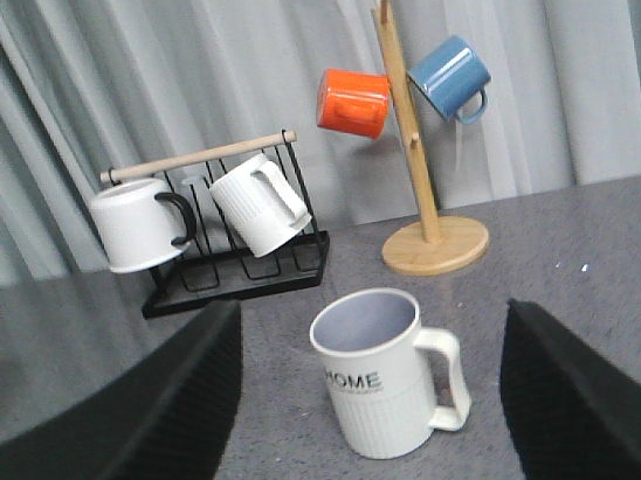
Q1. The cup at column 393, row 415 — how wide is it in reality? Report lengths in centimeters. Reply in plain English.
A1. It measures about 10.0 cm.

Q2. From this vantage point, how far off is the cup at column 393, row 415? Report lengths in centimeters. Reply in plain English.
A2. 41.1 cm.

